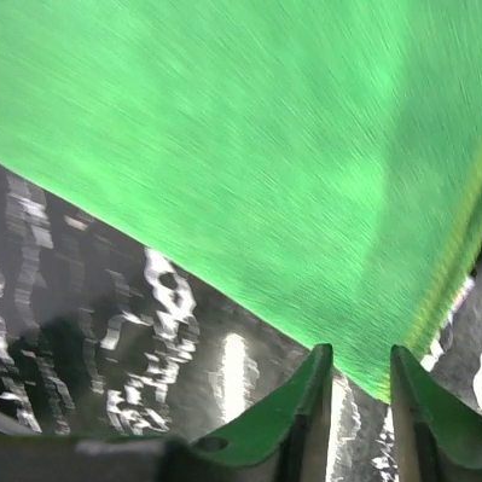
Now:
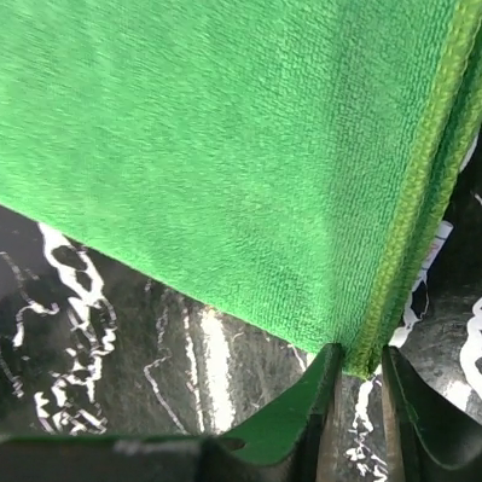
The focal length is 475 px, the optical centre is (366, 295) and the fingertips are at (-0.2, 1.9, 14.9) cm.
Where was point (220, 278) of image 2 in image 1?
[293, 303]
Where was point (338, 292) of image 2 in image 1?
[386, 316]
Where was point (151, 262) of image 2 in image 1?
[240, 288]
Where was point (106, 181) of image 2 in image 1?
[217, 226]
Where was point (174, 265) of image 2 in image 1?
[259, 291]
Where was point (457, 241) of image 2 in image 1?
[477, 293]
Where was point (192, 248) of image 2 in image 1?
[278, 279]
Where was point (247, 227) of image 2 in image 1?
[322, 264]
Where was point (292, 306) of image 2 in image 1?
[340, 326]
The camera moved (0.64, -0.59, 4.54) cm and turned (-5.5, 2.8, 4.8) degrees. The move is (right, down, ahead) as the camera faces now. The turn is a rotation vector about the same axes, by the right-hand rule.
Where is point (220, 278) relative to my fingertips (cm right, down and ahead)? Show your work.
In image 1: (293, 303)
Lens distortion: small
Without the rotation = (293, 303) rotated by (5.5, -2.8, -4.8) degrees = (268, 264)
Disparity in x = 268 - 220 = 48 px
Pixels from centre = 268 - 366 = -98 px
Depth = (focal length × move right - pixels from centre × move ahead) / disparity = (475 × 0.64 - (-98) × 4.54) / 48 = (304 - (-444.92)) / 48 = 748.92 / 48 = 15.6 cm
Right of the camera = (x - centre x) × depth / focal length = (220 - 366) × 15.6 / 475 = -4.8 cm
Down from the camera = (y - centre y) × depth / focal length = (278 - 295) × 15.6 / 475 = -0.6 cm
Offset = (right, down, depth) - fingertips = (-4.8, -0.6, 15.6) - (-0.2, 1.9, 14.9) = (-4.6, -2.5, 0.7) cm
Between the fingers? no
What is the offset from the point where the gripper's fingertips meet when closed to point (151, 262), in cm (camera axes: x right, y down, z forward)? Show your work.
In image 1: (240, 288)
Lens distortion: small
Without the rotation = (240, 288) rotated by (5.5, -2.8, -4.8) degrees = (212, 254)
Disparity in x = 212 - 151 = 61 px
Pixels from centre = 212 - 366 = -154 px
Depth = (focal length × move right - pixels from centre × move ahead) / disparity = (475 × 0.64 - (-154) × 4.54) / 61 = (304 - (-699.16)) / 61 = 1003.16 / 61 = 16.4 cm
Right of the camera = (x - centre x) × depth / focal length = (151 - 366) × 16.4 / 475 = -7.4 cm
Down from the camera = (y - centre y) × depth / focal length = (262 - 295) × 16.4 / 475 = -1.1 cm
Offset = (right, down, depth) - fingertips = (-7.4, -1.1, 16.4) - (-0.2, 1.9, 14.9) = (-7.2, -3.0, 1.5) cm
Between the fingers? no
